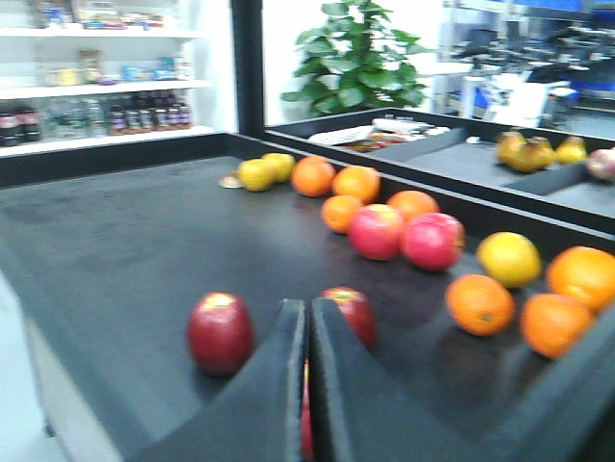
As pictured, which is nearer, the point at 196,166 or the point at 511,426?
the point at 511,426

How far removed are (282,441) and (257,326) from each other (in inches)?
22.28

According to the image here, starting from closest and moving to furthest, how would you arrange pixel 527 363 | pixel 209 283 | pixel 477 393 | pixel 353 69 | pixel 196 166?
pixel 477 393 < pixel 527 363 < pixel 209 283 < pixel 196 166 < pixel 353 69

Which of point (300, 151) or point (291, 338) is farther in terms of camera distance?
point (300, 151)

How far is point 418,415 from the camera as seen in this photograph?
71 millimetres

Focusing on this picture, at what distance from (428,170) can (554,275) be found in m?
0.478

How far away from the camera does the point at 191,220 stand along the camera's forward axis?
37.95 inches

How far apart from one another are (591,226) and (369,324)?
21.61 inches

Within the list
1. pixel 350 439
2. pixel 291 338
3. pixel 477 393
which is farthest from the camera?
pixel 477 393

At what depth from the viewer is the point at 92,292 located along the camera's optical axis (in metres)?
0.694

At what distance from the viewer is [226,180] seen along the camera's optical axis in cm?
119.1

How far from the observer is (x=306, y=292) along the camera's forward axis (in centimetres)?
69.9

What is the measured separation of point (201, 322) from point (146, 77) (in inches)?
113.47

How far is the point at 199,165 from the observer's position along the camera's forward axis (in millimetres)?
1372

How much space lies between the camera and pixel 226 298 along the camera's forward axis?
0.522 metres

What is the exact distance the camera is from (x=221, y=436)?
0.063m

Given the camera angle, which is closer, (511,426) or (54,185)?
(511,426)

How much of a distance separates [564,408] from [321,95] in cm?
270.7

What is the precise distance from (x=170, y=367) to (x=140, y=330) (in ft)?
0.293

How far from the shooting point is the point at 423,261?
0.738 meters

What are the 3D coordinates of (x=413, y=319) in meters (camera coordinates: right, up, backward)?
(0.145, -0.138, -0.636)

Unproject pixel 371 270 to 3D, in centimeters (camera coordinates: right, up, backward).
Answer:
(10.7, -8.8, -76.6)

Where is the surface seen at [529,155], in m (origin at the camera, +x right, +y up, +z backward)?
(0.611, 0.165, -1.298)
